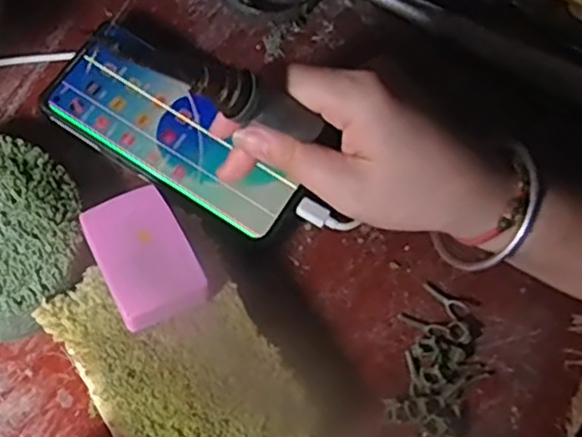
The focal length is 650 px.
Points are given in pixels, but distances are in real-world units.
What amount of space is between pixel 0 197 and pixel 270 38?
213mm

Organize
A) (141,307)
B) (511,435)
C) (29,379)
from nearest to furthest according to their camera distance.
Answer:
1. (141,307)
2. (29,379)
3. (511,435)

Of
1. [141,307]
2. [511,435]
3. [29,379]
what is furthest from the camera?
[511,435]

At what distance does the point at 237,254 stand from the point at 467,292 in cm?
13.6

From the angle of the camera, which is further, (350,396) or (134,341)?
(350,396)

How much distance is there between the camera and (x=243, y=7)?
43.6 centimetres

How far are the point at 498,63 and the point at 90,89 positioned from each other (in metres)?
0.264

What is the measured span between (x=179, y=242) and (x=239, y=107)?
0.072 meters

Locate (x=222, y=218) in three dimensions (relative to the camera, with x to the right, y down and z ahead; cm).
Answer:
(-4.0, 0.0, 37.0)

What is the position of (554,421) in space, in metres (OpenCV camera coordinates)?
(0.138, 0.111, 0.384)

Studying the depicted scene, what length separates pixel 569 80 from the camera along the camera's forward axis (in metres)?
0.464

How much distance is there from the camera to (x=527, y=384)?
1.273ft

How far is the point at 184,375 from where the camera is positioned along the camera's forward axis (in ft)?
1.002

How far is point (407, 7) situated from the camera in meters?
0.463

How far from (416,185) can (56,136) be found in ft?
0.698

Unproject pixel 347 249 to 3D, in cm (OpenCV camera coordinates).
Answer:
(3.0, 1.9, 39.7)

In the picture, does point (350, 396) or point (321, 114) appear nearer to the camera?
point (321, 114)

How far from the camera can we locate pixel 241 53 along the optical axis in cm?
44.0

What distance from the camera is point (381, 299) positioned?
0.389 metres

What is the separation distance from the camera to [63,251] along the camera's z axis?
31.9 centimetres

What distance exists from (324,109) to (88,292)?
0.146 metres

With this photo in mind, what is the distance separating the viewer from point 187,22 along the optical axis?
43.8 cm
